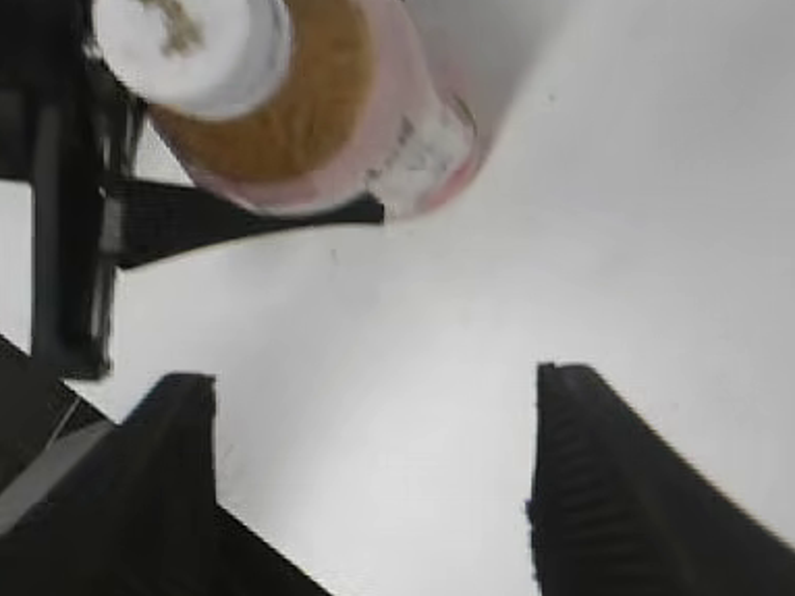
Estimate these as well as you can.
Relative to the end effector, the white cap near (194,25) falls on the left.
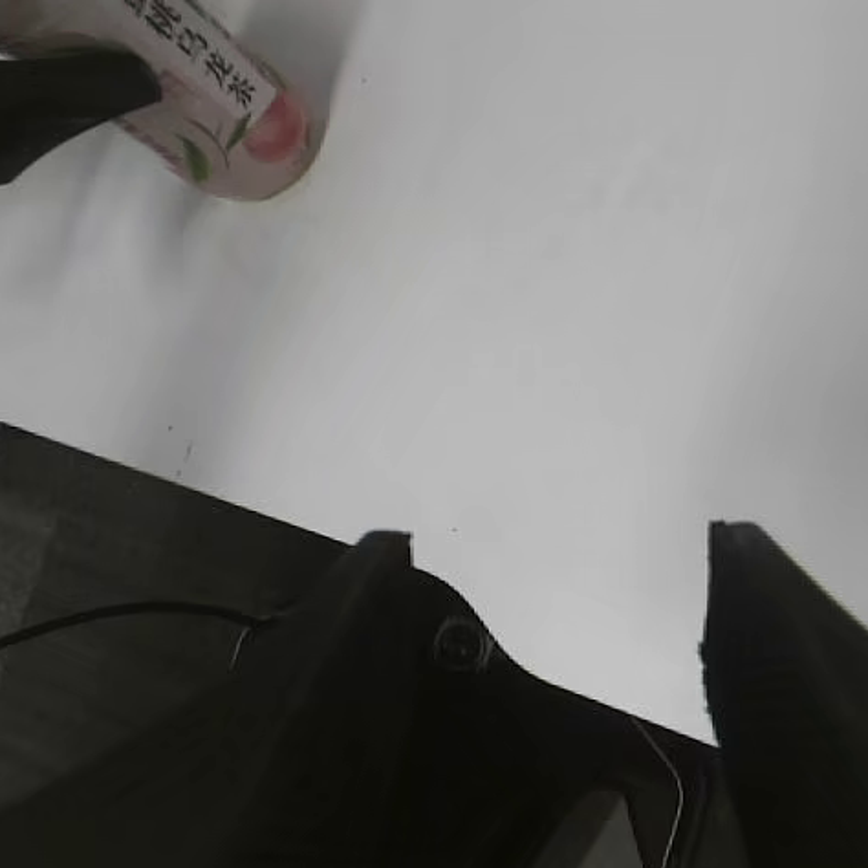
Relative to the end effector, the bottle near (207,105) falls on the left.
